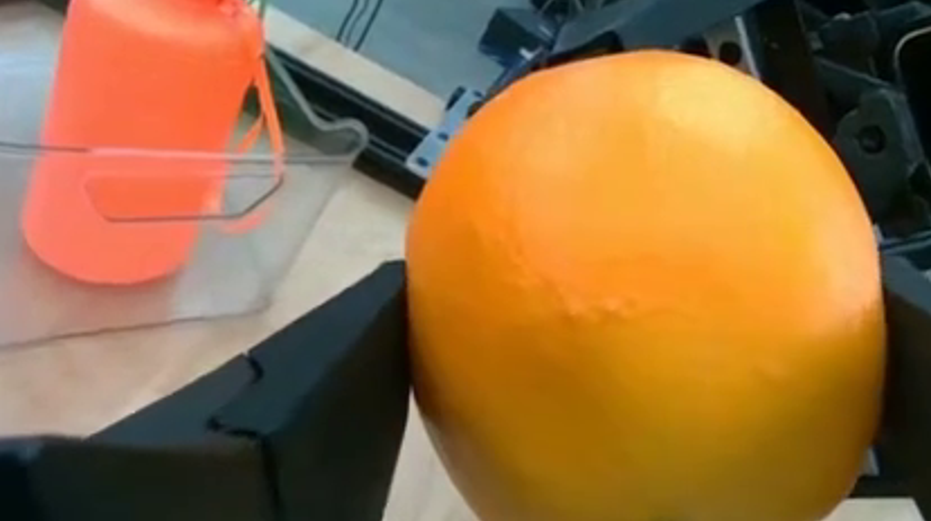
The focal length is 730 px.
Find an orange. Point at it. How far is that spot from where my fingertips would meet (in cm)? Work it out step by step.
Where the fingertips would meet: at (640, 286), depth ≈ 11.0 cm
Orange: at (644, 284), depth ≈ 8.1 cm
Ahead = object depth - fingertip depth = 8.1 - 11.0 = -2.9 cm
Right of the fingertips ≈ -0.2 cm
Down from the fingertips ≈ -0.5 cm
Straight-line distance = sqrt(ahead^2 + right^2 + down^2) = sqrt((-2.9)^2 + (-0.2)^2 + (-0.5)^2) = 2.9 cm
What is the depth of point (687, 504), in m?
0.082
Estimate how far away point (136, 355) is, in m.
0.314
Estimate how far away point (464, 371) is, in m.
0.087
